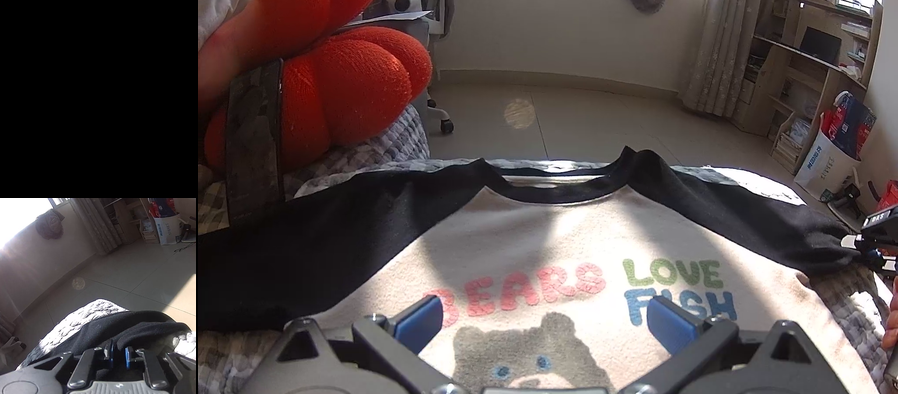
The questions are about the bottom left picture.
The distance between the lens and the black sleeve @ (126, 323) is 15 cm.
The segment joining the spot at pixel (41, 337) and the tiled floor @ (155, 273) has a length of 109 cm.
Along the camera's viewing axis, the spot at pixel (22, 327) is 163 cm out.
The tiled floor @ (155, 273) has a depth from the camera of 100 cm.
From where the picture was taken, the spot at pixel (60, 233) is about 185 cm away.
Measured point to point, the black sleeve @ (126, 323) and the spot at pixel (71, 234) are 206 cm apart.
